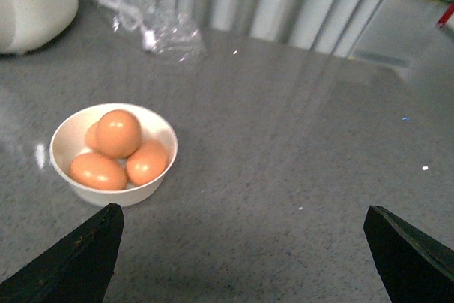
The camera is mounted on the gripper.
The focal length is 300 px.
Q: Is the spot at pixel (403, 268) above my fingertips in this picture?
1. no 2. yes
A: 1
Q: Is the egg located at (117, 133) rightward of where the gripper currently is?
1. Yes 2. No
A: 2
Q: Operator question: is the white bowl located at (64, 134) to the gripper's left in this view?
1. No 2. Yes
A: 2
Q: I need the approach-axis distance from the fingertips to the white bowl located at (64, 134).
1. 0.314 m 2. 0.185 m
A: 2
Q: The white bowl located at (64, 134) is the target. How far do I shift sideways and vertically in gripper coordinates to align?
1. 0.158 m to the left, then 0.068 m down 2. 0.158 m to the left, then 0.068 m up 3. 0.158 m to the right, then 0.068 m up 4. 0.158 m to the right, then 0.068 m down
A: 1
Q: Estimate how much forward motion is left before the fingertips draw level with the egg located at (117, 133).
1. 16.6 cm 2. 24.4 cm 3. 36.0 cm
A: 1
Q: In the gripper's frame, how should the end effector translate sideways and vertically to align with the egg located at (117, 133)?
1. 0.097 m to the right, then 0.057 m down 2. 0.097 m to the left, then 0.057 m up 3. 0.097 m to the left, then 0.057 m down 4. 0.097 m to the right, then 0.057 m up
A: 3
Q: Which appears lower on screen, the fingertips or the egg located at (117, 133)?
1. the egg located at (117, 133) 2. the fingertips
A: 2
